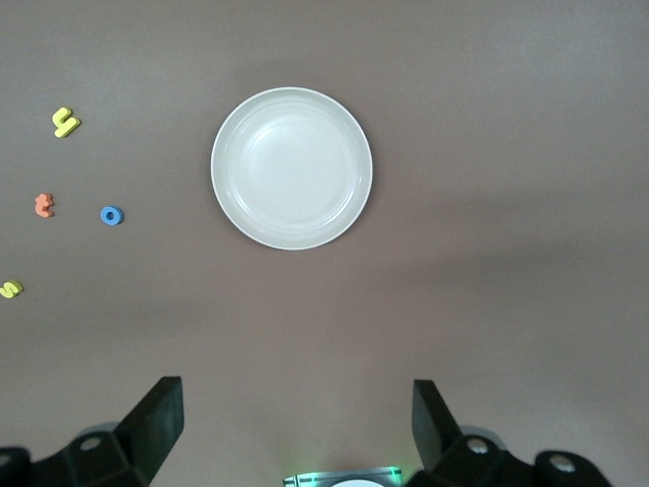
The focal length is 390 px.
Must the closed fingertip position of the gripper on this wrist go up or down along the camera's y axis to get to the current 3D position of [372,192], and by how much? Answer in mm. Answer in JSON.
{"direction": "up", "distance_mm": 129}

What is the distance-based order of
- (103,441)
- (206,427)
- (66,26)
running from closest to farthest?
(103,441), (66,26), (206,427)

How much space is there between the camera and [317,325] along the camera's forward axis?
56.7cm

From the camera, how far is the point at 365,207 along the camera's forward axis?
519 millimetres

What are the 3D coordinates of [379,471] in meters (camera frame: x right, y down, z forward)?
(0.087, 0.375, 0.645)

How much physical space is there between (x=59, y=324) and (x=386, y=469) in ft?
1.82

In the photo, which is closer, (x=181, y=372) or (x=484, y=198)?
(x=484, y=198)

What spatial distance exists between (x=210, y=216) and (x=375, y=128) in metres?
0.24

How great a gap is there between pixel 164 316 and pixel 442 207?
41.7 centimetres

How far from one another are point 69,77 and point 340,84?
329 mm

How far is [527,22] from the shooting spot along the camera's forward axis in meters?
0.46

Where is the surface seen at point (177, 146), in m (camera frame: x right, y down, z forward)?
(-0.189, -0.125, 0.496)

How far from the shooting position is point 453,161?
50.4 centimetres

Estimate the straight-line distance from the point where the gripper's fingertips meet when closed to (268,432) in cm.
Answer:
52.2

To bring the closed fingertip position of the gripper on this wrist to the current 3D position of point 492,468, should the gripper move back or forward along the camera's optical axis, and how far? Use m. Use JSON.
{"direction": "back", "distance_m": 0.068}

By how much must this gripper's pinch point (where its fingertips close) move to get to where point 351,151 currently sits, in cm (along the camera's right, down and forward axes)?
(4.1, -17.6, 32.4)

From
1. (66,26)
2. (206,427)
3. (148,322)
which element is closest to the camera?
(66,26)

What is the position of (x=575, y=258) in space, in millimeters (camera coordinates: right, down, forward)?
(345, 18, 541)

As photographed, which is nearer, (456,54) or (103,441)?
(103,441)

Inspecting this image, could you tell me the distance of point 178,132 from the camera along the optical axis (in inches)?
19.33

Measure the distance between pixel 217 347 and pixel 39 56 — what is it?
1.421 ft

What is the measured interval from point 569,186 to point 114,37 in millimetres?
598

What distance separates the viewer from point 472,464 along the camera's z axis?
0.10 metres

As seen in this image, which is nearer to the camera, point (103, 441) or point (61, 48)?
point (103, 441)

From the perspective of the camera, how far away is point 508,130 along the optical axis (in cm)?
49.3

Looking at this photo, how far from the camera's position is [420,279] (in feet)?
1.80

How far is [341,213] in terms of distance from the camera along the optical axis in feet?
1.67
